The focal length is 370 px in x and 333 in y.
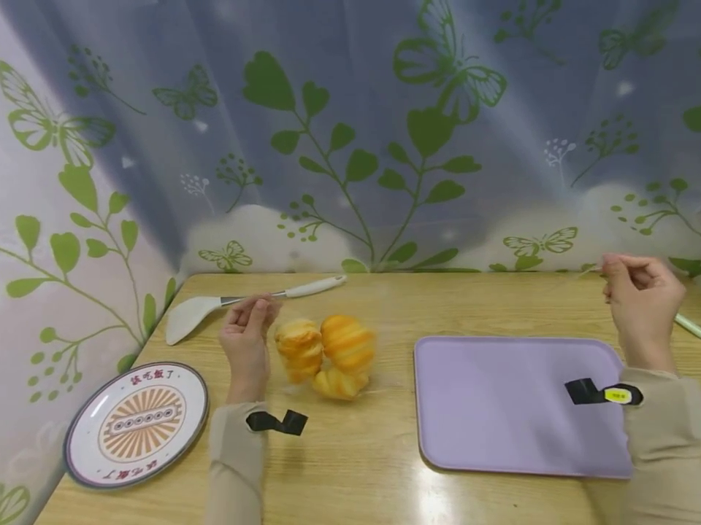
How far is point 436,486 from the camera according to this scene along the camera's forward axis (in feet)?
1.491

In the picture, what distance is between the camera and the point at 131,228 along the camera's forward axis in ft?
2.115

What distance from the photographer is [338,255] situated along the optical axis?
0.739m

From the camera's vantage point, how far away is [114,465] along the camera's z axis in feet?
1.612

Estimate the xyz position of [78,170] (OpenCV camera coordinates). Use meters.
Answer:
(-0.410, -0.155, 0.549)

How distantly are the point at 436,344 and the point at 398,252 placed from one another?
0.207m

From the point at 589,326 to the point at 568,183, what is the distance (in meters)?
0.263

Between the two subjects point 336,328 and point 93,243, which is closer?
point 336,328

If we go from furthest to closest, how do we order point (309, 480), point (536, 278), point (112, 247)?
point (536, 278)
point (112, 247)
point (309, 480)

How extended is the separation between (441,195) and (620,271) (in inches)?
10.96

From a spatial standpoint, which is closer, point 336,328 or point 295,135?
point 336,328

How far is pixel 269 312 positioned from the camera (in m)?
0.463

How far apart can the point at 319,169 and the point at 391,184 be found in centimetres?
11.8

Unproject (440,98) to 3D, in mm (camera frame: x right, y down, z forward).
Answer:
(114, -231, 465)

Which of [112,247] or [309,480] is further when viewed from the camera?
[112,247]

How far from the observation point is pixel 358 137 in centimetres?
53.2

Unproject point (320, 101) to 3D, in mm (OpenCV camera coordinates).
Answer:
(-40, -244, 499)

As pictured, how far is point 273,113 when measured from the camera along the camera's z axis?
1.770ft

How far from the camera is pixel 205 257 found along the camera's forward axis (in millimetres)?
777

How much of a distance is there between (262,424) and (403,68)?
49.0 cm

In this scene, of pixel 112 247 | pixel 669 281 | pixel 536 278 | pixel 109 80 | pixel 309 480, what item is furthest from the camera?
pixel 536 278

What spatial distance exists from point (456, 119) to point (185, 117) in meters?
0.392

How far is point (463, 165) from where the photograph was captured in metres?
0.547
